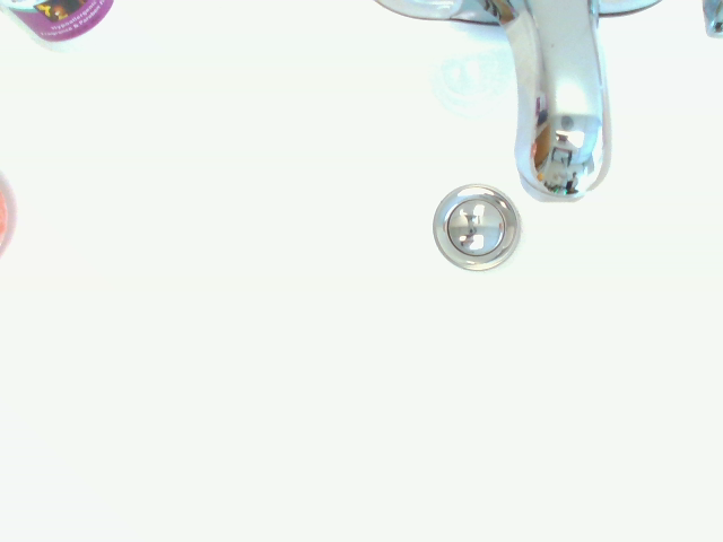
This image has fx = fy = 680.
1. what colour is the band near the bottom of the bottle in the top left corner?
The band is purple.
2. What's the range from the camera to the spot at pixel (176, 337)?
486 mm
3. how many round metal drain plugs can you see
just one
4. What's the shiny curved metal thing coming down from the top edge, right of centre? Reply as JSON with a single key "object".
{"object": "faucet spout"}
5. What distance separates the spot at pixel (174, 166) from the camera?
495 mm
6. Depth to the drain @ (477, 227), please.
477 mm
